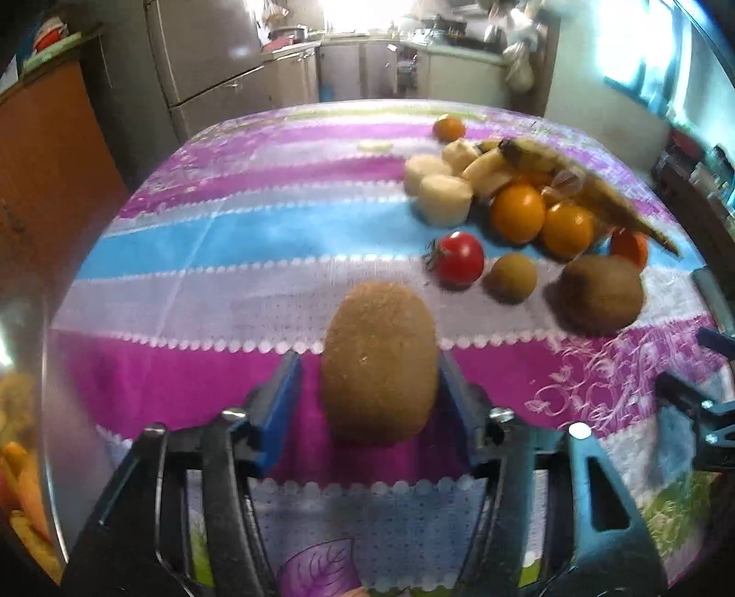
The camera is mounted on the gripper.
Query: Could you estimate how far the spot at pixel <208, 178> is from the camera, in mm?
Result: The spot at pixel <208, 178> sits about 251mm away.
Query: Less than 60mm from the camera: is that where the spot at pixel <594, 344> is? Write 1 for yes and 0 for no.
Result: 0
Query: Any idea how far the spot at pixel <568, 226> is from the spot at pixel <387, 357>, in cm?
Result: About 14.9cm, straight-line.
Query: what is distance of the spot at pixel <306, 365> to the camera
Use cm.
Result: 12.6cm from the camera.
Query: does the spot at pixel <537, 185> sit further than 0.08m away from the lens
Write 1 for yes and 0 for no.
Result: 1
